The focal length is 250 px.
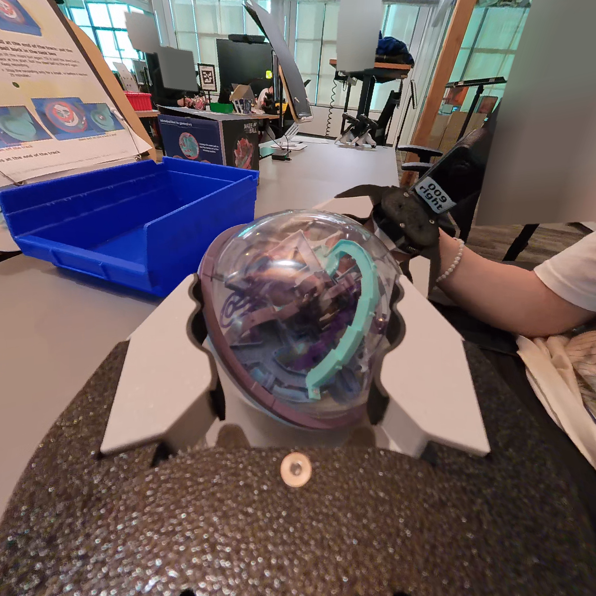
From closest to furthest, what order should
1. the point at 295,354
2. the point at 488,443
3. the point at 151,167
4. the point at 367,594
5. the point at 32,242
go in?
the point at 367,594 → the point at 488,443 → the point at 295,354 → the point at 32,242 → the point at 151,167

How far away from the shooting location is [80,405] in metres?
0.07

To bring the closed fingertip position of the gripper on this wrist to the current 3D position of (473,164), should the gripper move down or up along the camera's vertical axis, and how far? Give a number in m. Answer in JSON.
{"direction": "up", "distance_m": 0.093}

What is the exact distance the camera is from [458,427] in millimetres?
61

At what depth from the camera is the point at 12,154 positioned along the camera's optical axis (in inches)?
12.56

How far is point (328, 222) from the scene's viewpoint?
0.507ft

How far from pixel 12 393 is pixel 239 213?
355 mm

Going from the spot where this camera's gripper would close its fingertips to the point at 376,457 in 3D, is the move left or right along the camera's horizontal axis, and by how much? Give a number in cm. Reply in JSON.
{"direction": "right", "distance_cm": 1.6}

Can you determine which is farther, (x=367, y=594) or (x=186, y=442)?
(x=186, y=442)

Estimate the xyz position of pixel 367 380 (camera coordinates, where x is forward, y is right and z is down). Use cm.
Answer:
(13.5, 3.8, 4.4)

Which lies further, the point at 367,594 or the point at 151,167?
the point at 151,167

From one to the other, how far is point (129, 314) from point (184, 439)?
290 millimetres

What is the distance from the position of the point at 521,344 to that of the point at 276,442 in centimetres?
37.1

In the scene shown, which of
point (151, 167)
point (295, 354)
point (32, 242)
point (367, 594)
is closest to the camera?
point (367, 594)

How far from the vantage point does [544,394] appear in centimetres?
29.7

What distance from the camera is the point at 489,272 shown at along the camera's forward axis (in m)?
0.33

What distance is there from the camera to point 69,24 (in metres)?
0.41

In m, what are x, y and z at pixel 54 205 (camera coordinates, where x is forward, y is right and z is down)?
(0.345, -0.336, -0.128)

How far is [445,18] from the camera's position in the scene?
4.92 metres

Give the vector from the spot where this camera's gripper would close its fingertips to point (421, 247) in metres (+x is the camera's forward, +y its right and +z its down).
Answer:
(0.108, 0.128, -0.038)

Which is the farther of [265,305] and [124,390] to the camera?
[265,305]

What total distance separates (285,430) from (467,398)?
0.555 ft

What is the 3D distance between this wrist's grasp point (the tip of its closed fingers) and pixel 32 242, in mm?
371

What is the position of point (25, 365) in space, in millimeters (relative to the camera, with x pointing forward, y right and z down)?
(235, -255, 63)

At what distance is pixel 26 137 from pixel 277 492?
0.53 m

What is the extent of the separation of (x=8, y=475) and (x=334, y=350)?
0.24 meters

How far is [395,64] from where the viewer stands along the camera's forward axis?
2243mm
